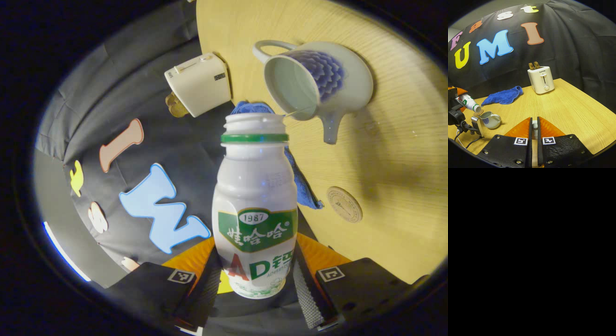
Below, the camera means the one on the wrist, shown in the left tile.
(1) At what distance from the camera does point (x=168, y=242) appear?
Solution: 21.7 inches
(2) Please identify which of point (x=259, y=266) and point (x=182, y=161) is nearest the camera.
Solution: Point (x=259, y=266)
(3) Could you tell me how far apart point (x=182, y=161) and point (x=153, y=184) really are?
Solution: 6.5 inches
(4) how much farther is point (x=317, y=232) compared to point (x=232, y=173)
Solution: 15.3 inches
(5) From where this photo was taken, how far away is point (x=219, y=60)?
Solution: 12.8 inches
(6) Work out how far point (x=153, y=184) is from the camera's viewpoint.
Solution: 22.3 inches
